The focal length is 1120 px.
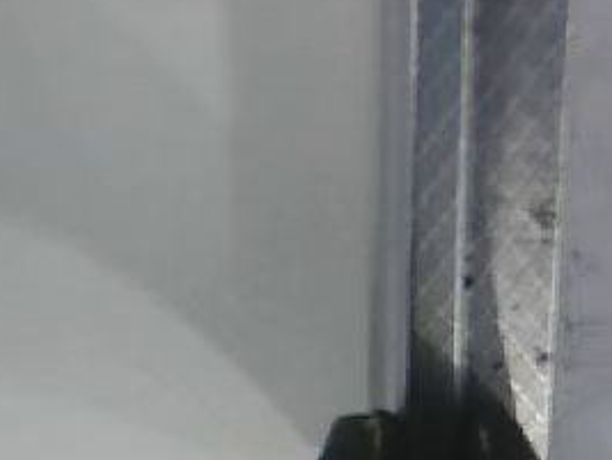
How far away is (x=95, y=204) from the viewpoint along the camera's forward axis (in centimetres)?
11.0

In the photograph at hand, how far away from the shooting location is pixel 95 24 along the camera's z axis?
10.4 cm

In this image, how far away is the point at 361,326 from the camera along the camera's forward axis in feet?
0.385

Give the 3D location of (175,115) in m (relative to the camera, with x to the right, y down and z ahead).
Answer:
(-0.012, -0.011, 0.107)

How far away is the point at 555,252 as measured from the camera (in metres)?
0.111

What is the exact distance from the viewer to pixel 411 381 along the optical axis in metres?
0.113

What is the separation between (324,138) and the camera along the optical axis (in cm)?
11.0

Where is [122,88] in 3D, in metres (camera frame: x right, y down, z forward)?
(-0.017, -0.013, 0.106)

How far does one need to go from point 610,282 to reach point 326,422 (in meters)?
0.033

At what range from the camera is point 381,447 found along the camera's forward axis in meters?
0.108

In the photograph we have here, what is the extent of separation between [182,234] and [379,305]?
0.071ft

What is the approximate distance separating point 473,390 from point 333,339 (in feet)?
0.050

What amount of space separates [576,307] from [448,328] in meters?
0.014

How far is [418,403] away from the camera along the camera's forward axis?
0.114 metres

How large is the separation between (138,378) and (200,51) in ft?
0.113

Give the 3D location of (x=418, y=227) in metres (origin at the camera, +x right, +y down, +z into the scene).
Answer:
(0.011, 0.000, 0.108)

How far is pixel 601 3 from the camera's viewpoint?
0.103m
